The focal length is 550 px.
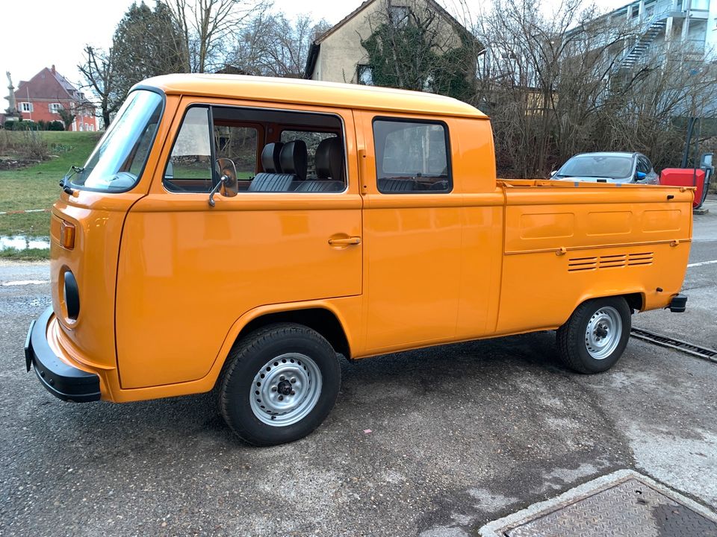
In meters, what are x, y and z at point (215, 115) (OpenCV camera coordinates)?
(-0.83, -0.88, 3.16)

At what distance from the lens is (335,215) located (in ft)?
11.0

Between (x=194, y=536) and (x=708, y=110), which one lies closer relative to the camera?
(x=194, y=536)

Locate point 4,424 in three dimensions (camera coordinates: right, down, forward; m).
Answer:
(-2.33, 1.03, 3.59)

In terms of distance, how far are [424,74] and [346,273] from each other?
2030 centimetres

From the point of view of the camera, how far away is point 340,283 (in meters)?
3.43

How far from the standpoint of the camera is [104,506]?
2.80 meters

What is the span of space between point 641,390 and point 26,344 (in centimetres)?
459

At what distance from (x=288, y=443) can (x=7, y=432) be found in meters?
1.81

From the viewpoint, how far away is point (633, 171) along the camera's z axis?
37.7 ft

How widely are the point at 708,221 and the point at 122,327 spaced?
58.0 ft

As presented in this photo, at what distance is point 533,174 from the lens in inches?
775

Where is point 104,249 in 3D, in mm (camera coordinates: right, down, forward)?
(-1295, -97, 2775)

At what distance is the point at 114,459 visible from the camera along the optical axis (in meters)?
3.23

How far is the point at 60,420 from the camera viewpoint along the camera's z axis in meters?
3.66

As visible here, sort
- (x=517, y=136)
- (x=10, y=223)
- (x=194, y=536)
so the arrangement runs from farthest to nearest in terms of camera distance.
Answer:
(x=517, y=136), (x=10, y=223), (x=194, y=536)

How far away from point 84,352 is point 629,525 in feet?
9.91

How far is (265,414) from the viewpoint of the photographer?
342cm

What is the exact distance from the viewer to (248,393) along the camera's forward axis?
327 centimetres

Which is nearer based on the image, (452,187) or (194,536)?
(194,536)

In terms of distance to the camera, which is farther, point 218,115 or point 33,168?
point 33,168

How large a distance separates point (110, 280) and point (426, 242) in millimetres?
1975

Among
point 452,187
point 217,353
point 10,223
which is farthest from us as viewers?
point 10,223
